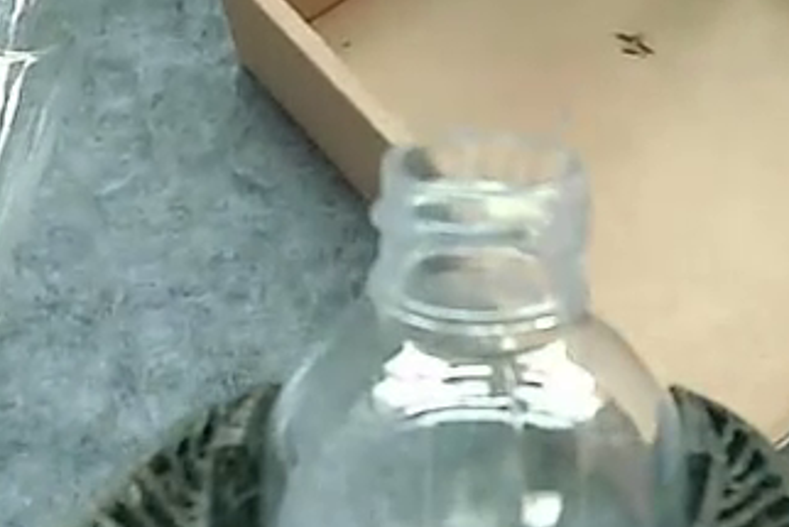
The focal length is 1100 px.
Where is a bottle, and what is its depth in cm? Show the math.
Pixel: (474, 464)
Edges: (265, 464), (679, 464)
Size in pixels = 679 - 265 = 414 px
Real size ≈ 4.3 cm
Depth = focal length * real size / size in pixels = 1100 * 4.3 / 414 = 11.4 cm
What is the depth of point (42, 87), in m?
0.270
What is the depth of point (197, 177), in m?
0.260
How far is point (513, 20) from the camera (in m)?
0.284
